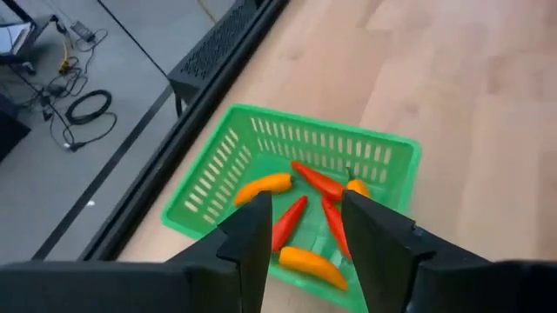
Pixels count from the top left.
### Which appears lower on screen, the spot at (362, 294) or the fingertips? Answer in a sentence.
In the shot, the spot at (362, 294) appears lower than the fingertips.

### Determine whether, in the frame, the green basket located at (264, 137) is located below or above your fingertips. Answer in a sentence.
The green basket located at (264, 137) appears above the fingertips in the frame.

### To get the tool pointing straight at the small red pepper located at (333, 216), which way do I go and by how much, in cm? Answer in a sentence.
Adjust 3.0 cm right and 5.9 cm down.

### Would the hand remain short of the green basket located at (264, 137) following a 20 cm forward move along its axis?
no

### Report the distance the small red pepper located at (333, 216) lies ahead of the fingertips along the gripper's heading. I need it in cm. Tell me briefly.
9.0 cm along the approach axis.

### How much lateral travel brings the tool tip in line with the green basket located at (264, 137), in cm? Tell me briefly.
Just about 2.5 cm left.

